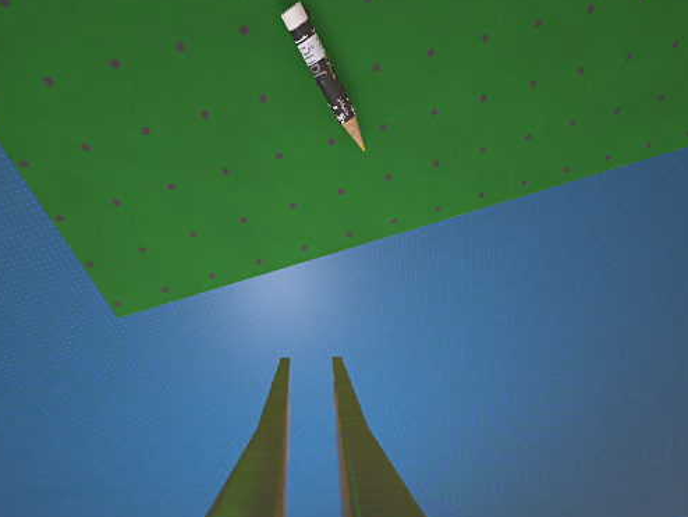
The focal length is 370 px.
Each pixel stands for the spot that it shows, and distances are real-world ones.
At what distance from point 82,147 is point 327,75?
20.8cm

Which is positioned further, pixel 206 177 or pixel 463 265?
pixel 463 265

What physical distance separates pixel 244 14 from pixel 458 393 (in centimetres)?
174.7

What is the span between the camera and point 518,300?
1.504 m

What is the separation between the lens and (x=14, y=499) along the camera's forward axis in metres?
1.340

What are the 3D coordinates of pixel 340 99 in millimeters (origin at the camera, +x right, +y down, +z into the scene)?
(-4, -133, 312)

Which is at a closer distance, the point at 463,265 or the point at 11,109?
the point at 11,109

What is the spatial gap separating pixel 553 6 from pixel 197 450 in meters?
1.696

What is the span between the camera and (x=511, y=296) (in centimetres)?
148.2

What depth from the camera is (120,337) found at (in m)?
1.115

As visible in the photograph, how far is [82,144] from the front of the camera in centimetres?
28.9

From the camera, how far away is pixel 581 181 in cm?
128.8

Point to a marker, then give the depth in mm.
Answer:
(322, 68), 296 mm

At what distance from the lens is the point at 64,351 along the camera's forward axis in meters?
1.086

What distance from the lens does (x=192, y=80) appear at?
0.948ft

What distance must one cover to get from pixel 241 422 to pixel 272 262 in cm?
128.7

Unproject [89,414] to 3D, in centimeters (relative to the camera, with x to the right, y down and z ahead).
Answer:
(-88.9, 54.4, 123.2)
